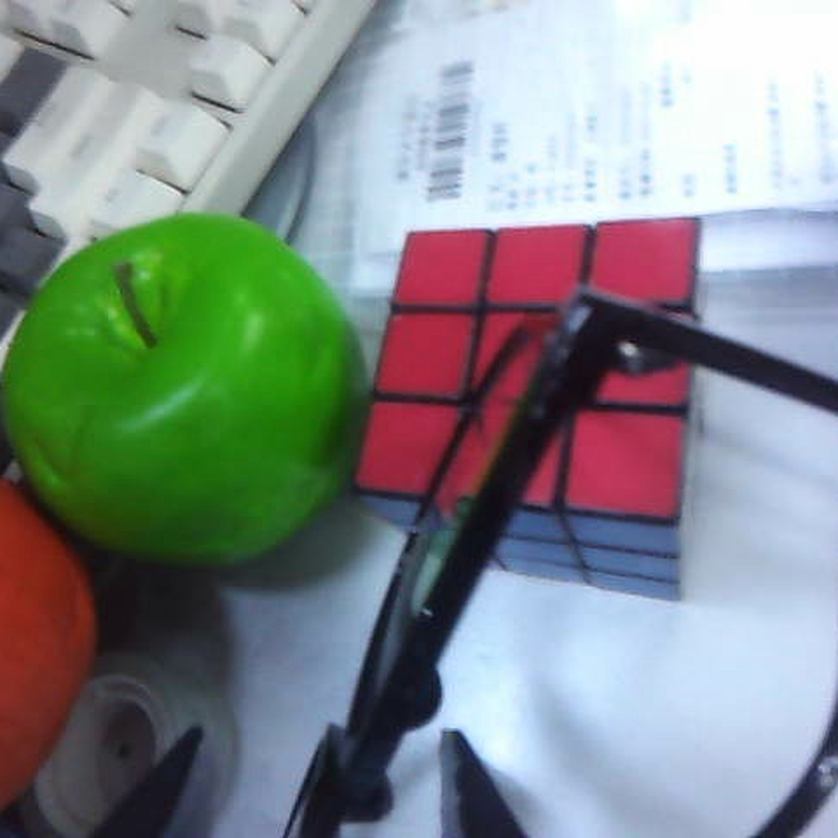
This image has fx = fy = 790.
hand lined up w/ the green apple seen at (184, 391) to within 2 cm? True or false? false
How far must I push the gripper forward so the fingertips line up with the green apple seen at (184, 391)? approximately 7.3 cm
